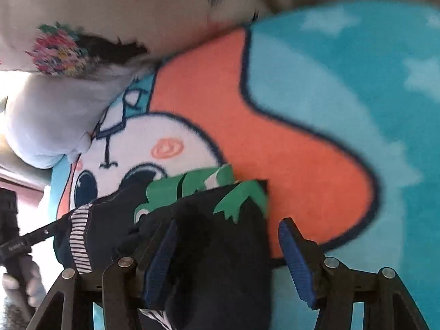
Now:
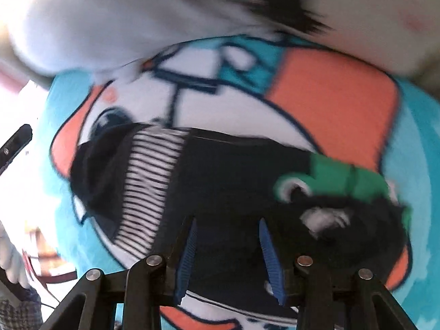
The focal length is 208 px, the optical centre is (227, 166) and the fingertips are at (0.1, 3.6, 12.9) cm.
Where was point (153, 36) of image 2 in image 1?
[82, 111]
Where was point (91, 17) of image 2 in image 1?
[41, 114]
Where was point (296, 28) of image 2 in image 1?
[139, 55]
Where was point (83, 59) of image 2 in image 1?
[53, 145]
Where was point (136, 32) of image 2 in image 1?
[70, 113]
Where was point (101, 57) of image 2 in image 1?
[62, 140]
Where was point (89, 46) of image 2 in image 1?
[50, 134]
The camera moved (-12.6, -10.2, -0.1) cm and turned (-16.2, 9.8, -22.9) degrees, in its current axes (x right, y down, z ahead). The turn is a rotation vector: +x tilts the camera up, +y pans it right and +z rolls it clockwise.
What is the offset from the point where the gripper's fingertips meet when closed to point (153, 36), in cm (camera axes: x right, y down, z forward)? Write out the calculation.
Same point in image 1: (82, 111)
Lens distortion: too large to triangulate
Depth: about 18.4 cm
Right of the camera: about -8.2 cm
Down from the camera: about -14.3 cm
Offset = (right, down, depth) - fingertips = (-8.2, -14.3, 18.4) - (0.1, 3.6, 12.9) = (-8.3, -17.9, 5.5) cm
Between the fingers? no
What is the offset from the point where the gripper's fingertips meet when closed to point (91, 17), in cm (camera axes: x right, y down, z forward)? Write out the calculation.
Same point in image 1: (41, 114)
Lens distortion: too large to triangulate
Depth: about 13.6 cm
Right of the camera: about -14.1 cm
Down from the camera: about -15.5 cm
Offset = (right, down, depth) - fingertips = (-14.1, -15.5, 13.6) - (0.1, 3.6, 12.9) = (-14.2, -19.1, 0.7) cm
Between the fingers? no
